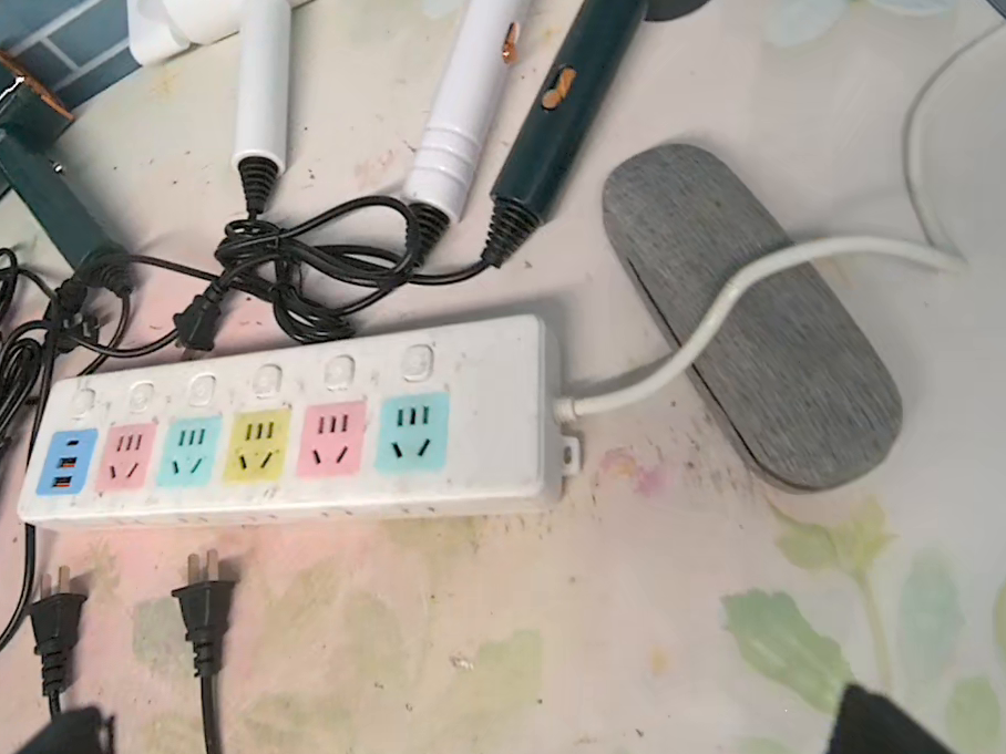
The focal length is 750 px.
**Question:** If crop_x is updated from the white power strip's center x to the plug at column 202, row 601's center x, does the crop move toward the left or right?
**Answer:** left

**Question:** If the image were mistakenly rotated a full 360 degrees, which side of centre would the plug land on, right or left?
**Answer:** left

